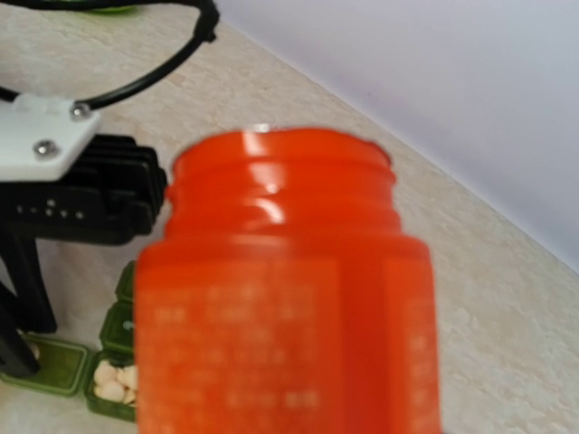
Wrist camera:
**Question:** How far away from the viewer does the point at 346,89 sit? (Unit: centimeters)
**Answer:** 61.7 cm

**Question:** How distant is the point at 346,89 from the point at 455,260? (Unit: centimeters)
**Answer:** 30.5 cm

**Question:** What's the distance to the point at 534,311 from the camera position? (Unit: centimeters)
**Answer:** 40.1 cm

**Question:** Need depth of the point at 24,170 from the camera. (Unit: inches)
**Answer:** 4.7 in

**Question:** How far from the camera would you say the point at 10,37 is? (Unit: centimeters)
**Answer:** 44.1 cm

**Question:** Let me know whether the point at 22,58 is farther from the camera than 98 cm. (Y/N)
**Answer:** N

